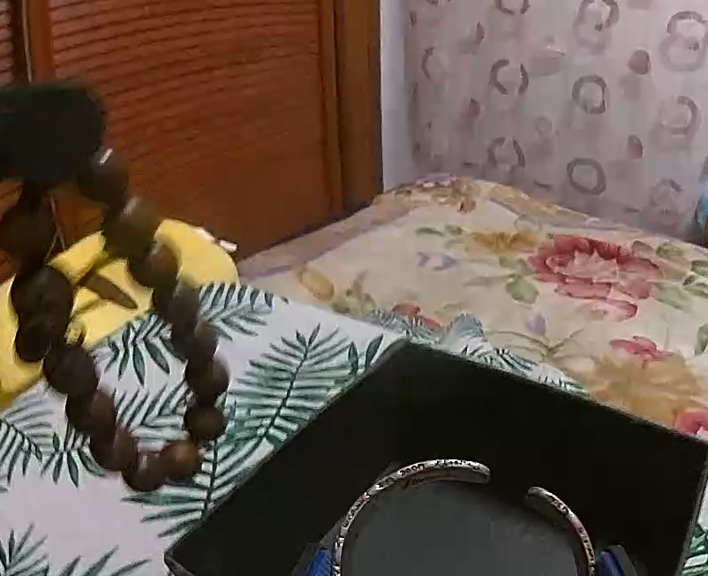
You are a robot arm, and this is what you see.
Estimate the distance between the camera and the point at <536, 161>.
2.00 meters

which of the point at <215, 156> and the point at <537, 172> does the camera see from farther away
The point at <537, 172>

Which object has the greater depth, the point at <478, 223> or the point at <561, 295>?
The point at <478, 223>

